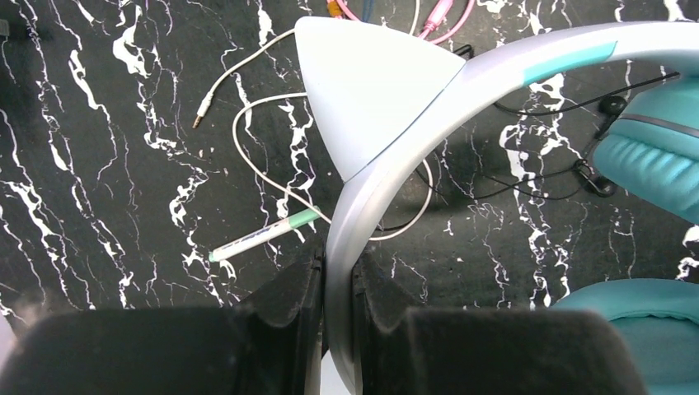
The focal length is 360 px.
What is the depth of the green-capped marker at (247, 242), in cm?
36.9
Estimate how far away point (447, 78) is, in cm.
9.9
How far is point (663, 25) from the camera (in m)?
0.09
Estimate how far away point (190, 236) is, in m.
0.36
